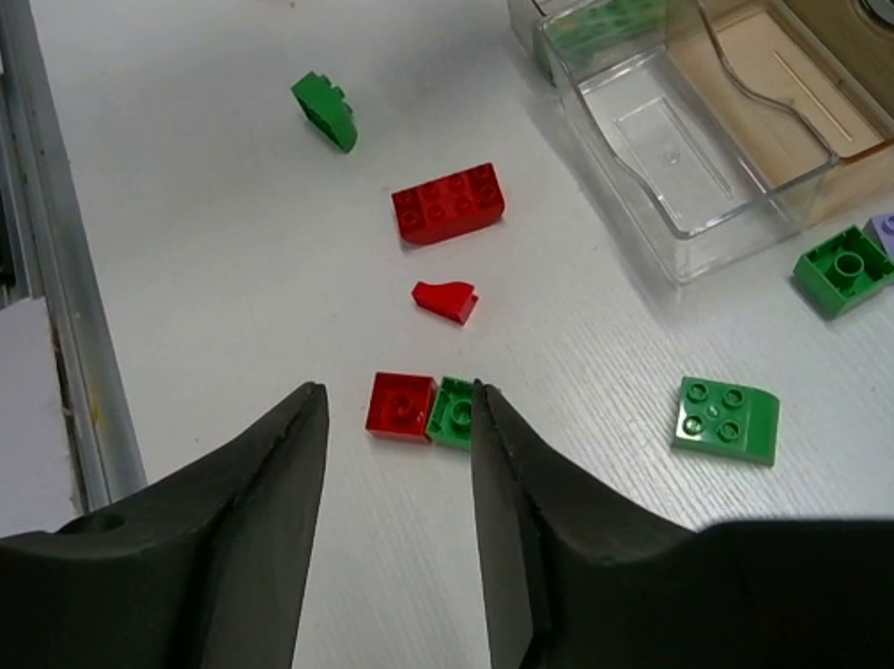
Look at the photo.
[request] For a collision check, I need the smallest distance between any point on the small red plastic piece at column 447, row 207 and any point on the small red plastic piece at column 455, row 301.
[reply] 2.8 cm
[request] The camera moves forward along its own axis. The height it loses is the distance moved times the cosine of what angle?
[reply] 25 deg
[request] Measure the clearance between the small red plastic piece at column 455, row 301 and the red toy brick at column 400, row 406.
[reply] 3.9 cm
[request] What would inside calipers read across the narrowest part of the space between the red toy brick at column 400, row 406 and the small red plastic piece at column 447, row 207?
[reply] 8.3 cm
